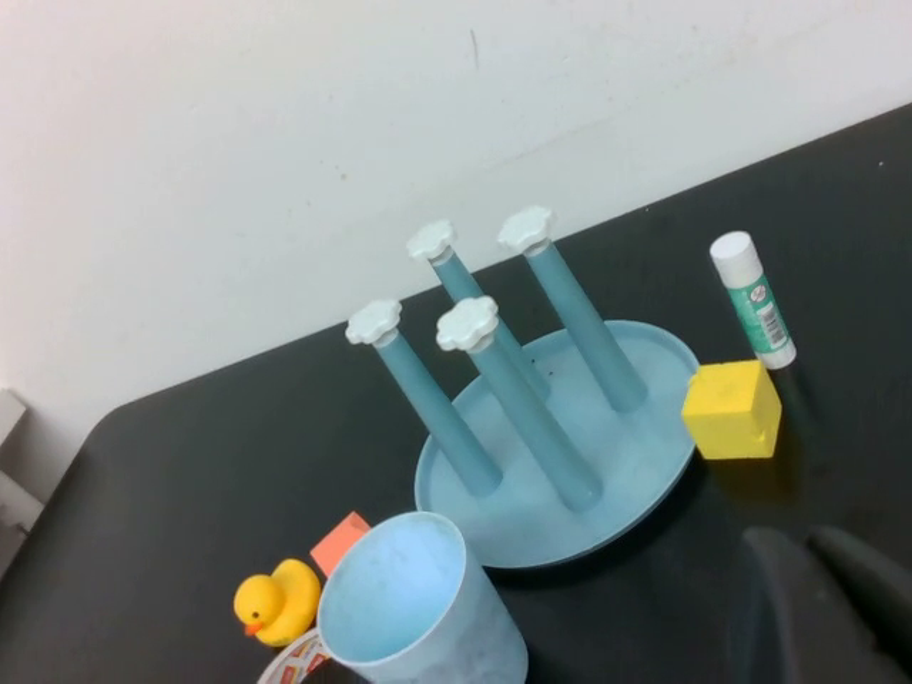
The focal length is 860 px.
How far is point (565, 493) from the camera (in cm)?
41.4
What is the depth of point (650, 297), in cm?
50.3
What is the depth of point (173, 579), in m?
0.57
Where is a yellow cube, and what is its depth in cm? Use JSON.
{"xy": [733, 406], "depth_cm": 37.1}
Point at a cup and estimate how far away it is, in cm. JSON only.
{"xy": [413, 612], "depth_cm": 38.5}
